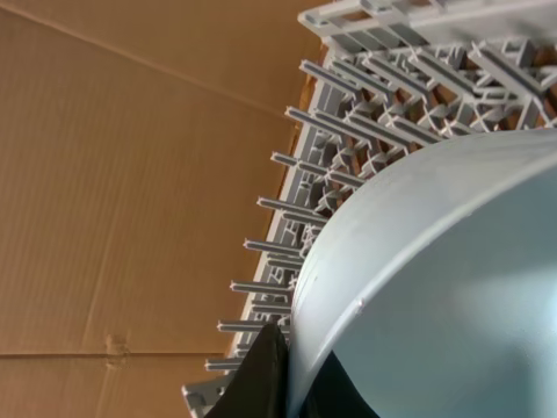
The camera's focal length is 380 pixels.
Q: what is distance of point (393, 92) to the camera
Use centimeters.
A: 40.5
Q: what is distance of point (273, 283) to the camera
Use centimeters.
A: 47.1
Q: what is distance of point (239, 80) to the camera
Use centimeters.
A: 51.8
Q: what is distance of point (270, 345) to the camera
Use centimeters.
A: 7.9
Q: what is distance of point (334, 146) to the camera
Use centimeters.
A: 47.4
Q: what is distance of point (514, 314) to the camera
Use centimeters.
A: 12.4
